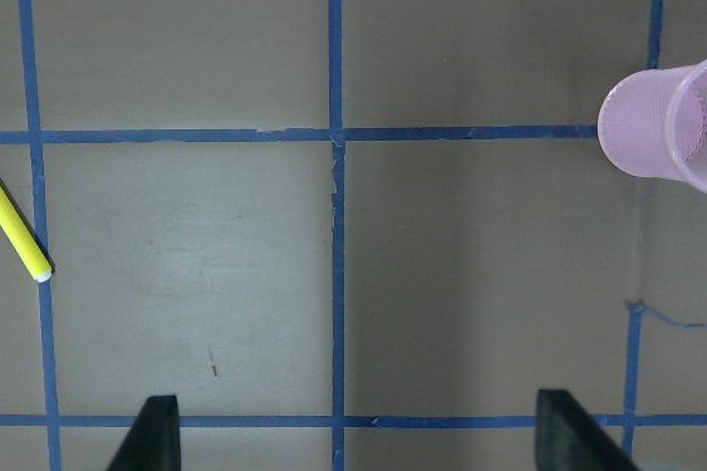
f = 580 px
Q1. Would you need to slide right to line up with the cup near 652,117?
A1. yes

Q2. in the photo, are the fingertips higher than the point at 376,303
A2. no

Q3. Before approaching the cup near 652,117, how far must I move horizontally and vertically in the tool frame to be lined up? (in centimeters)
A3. 20.8 to the right / 8.3 up

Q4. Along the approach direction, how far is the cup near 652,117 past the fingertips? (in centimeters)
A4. 22.8

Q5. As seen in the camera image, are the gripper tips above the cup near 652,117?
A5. no

